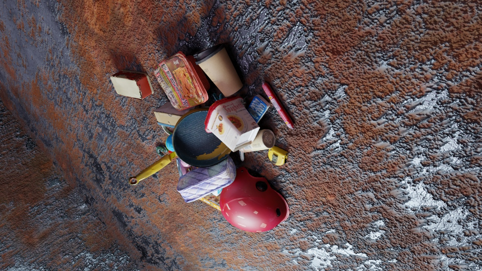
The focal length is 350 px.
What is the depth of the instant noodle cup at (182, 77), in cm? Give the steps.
Edges: (170, 57), (199, 104)
Actual size parallel to the image plane: about 17.3 cm
Size in the image = sqrt((199 - 170)^2 + (104 - 57)^2) = 55 px
Distance from the camera = focal length * actual size / size in the image = 350 * 17.3 / 55 = 110.1 cm
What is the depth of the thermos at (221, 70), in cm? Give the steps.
Edges: (207, 49), (230, 95)
Actual size parallel to the image plane: about 14.2 cm
Size in the image = sqrt((230 - 207)^2 + (95 - 49)^2) = 51 px
Distance from the camera = focal length * actual size / size in the image = 350 * 14.2 / 51 = 97.5 cm
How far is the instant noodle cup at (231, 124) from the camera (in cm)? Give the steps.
Edges: (215, 101), (243, 147)
Actual size parallel to the image plane: about 15.1 cm
Size in the image = sqrt((243 - 215)^2 + (147 - 101)^2) = 54 px
Distance from the camera = focal length * actual size / size in the image = 350 * 15.1 / 54 = 97.9 cm
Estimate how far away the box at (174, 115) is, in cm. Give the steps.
Edges: (153, 112), (194, 107)
Actual size parallel to the image plane: about 14.0 cm
Size in the image = sqrt((194 - 153)^2 + (112 - 107)^2) = 41 px
Distance from the camera = focal length * actual size / size in the image = 350 * 14.0 / 41 = 119.5 cm
